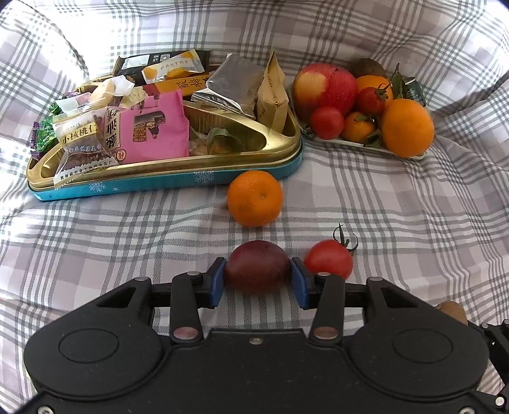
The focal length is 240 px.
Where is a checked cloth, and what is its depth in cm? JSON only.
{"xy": [127, 239], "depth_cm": 16.8}
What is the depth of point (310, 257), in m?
0.153
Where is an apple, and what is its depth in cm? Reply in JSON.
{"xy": [324, 86], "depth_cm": 21.2}
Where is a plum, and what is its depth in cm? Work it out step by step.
Pixel: (258, 266)
Edges: (224, 267), (290, 267)
Apparent size = 290 − 224 = 66 px
True size ≈ 3.8 cm
Depth = focal length × true size ÷ apparent size = 240 × 3.8 ÷ 66 = 13.8 cm
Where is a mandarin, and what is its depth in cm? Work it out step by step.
Pixel: (254, 197)
Edges: (226, 198), (283, 198)
Apparent size = 283 − 226 = 57 px
True size ≈ 4.2 cm
Depth = focal length × true size ÷ apparent size = 240 × 4.2 ÷ 57 = 17.7 cm
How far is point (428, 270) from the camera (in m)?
0.171
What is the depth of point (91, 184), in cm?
17.0
